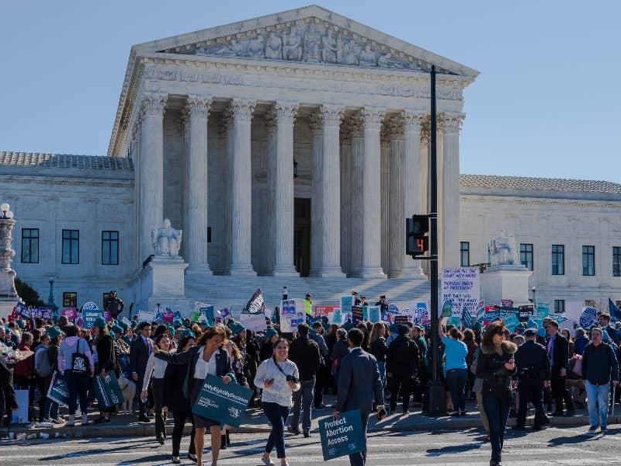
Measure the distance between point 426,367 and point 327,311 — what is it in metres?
14.7

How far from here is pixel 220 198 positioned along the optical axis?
192ft

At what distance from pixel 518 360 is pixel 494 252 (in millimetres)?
34381

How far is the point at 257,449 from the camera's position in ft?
53.8

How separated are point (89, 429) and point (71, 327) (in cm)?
177

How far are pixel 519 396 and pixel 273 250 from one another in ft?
117

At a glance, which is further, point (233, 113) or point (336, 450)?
point (233, 113)

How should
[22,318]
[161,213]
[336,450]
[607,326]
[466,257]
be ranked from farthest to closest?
[466,257] → [161,213] → [22,318] → [607,326] → [336,450]

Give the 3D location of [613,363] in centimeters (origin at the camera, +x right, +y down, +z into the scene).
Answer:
(524, 225, 1862)

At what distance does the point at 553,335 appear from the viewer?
2008 cm

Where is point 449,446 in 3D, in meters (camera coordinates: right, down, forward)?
(2.17, 3.33, 16.68)

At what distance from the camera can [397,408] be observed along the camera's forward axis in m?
22.8

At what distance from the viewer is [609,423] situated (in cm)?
2041

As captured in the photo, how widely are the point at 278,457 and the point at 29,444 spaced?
4.80 m

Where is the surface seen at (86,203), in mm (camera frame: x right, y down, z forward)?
(-12313, -1644, 58503)

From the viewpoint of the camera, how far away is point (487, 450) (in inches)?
639

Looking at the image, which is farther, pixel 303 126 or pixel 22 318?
pixel 303 126

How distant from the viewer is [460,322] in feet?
89.7

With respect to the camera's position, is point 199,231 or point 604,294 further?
point 604,294

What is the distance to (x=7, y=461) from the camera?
1468 centimetres

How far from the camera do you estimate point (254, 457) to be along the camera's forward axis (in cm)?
1532

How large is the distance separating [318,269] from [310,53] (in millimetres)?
10893

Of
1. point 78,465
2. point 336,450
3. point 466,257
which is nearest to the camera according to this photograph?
point 336,450
